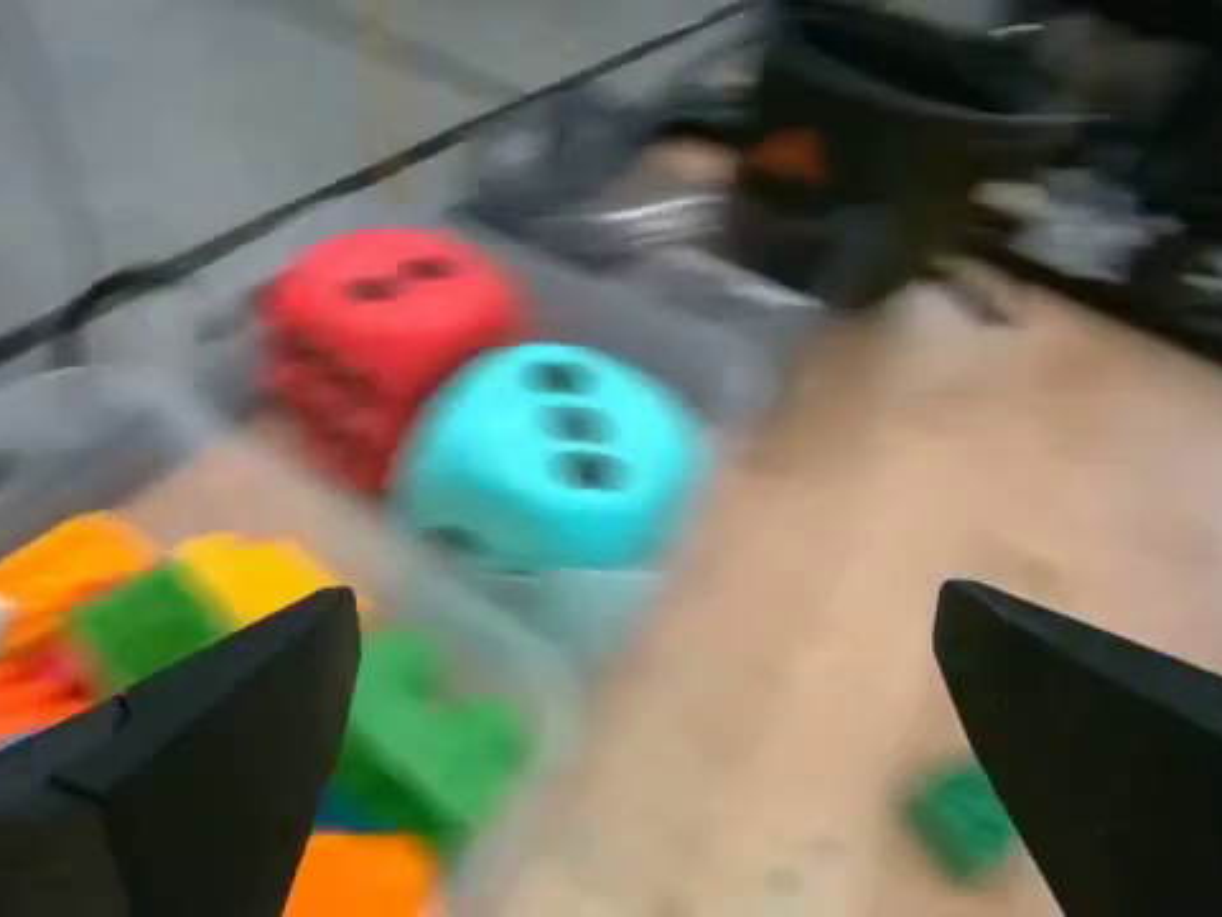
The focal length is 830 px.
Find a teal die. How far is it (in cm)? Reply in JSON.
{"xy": [551, 467], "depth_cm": 25.6}
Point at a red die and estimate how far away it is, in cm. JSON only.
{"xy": [393, 301], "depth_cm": 30.0}
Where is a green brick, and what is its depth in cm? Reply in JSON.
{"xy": [148, 622], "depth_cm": 22.5}
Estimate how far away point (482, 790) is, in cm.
20.3
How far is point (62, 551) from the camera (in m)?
0.270
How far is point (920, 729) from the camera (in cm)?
31.1
